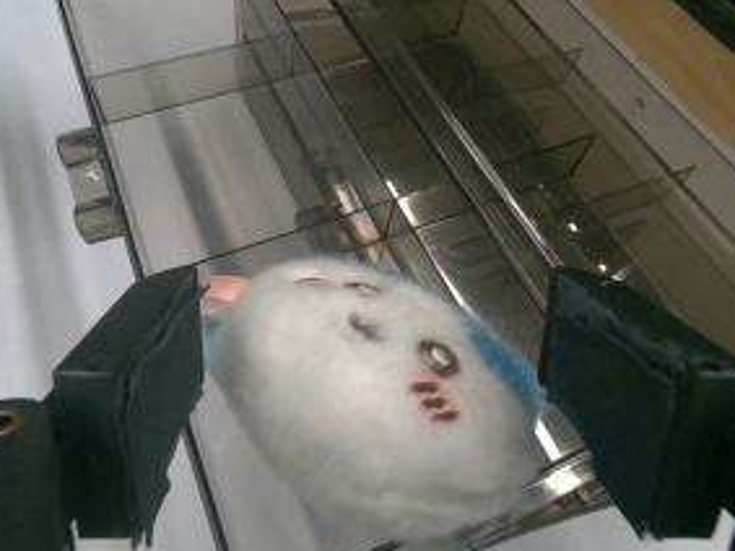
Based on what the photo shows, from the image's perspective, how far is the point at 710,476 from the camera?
72 millimetres

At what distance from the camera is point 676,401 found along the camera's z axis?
0.071 meters

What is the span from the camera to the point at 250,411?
88mm

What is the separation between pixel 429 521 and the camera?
0.082m

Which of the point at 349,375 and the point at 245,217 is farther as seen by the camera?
the point at 245,217

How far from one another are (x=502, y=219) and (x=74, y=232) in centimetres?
18.2

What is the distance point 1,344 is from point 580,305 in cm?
19.9

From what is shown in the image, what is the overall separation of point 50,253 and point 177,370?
17.5 centimetres

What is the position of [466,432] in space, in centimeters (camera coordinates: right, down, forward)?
(1.5, 2.4, 8.7)

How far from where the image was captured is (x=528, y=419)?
0.091m

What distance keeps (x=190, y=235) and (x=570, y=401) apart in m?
0.183

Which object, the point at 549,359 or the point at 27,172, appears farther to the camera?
the point at 27,172

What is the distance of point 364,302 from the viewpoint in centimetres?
9.5

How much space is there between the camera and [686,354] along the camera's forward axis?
0.071 meters

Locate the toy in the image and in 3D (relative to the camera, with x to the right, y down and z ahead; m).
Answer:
[372, 396], at (0.001, 0.018, 0.086)

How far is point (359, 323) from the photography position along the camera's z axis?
0.303ft

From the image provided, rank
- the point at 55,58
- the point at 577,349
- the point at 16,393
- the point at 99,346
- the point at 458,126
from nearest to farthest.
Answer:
the point at 99,346, the point at 577,349, the point at 458,126, the point at 16,393, the point at 55,58

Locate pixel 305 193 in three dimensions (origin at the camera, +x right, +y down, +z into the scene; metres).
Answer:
(-0.026, -0.034, 0.233)

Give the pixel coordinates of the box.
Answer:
[502, 162]
